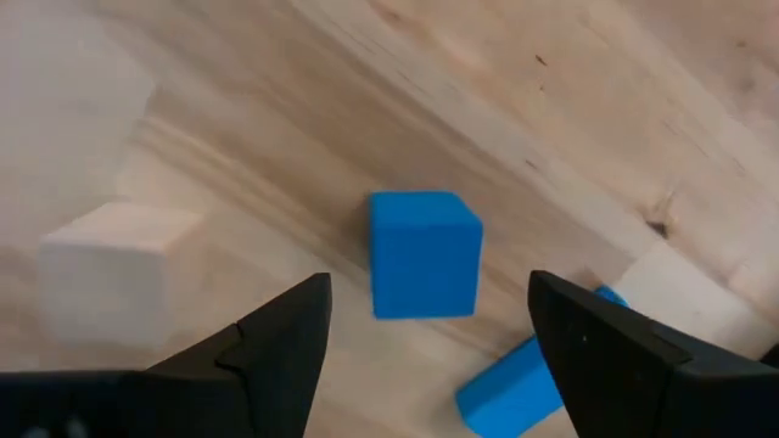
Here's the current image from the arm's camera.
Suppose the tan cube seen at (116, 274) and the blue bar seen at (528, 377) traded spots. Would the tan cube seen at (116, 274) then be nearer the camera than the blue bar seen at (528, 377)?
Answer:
no
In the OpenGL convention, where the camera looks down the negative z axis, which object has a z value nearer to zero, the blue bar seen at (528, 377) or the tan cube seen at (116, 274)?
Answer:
the tan cube
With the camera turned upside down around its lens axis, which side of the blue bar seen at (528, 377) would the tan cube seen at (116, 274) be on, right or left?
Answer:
right
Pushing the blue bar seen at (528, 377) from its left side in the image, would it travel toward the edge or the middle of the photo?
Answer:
the edge
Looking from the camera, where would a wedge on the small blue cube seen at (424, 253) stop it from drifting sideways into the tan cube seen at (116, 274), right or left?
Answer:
left
